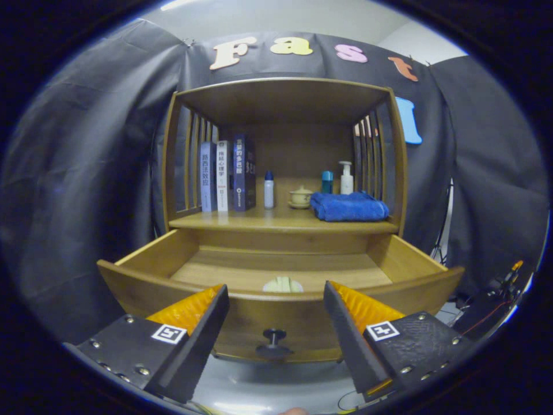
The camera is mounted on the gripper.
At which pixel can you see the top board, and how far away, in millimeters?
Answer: (x=282, y=92), 395 millimeters
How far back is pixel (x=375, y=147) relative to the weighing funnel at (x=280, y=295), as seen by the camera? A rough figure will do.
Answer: Not in frame.
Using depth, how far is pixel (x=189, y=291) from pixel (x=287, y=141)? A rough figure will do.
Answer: 657 millimeters.
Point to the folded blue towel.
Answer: (x=349, y=206)
